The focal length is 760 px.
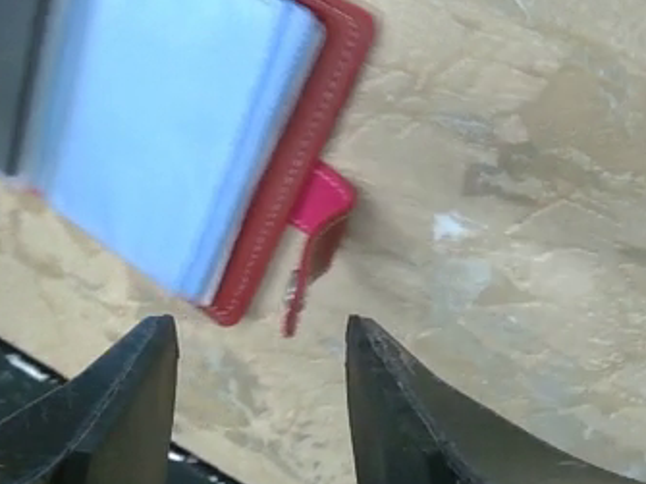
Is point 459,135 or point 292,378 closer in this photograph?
point 459,135

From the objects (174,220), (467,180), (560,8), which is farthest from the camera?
(174,220)

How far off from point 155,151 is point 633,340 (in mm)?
137

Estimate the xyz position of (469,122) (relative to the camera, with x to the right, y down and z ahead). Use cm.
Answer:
(3.6, -2.9, 18.9)

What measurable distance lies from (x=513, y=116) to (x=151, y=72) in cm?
9.7

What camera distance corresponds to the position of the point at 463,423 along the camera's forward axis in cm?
9.2

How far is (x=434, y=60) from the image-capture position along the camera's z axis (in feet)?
0.612

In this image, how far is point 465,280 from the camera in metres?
0.205

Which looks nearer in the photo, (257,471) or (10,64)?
(10,64)

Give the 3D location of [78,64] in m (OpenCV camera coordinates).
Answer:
(-0.071, -0.051, 0.215)

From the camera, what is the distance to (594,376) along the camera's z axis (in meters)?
0.201

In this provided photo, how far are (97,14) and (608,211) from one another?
14.3 cm

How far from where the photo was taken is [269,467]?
0.847 feet

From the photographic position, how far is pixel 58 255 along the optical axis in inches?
10.20

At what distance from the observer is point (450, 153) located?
19.4 cm

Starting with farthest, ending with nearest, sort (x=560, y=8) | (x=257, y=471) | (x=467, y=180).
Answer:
(x=257, y=471) > (x=467, y=180) > (x=560, y=8)

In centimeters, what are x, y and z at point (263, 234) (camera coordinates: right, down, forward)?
(-1.7, -0.2, 21.7)

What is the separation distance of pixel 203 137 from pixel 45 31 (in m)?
0.058

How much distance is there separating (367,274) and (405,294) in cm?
1.2

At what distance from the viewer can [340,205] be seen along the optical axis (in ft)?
0.678

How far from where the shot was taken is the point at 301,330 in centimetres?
23.2

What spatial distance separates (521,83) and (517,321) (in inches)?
2.45

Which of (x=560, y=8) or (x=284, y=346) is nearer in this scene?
(x=560, y=8)
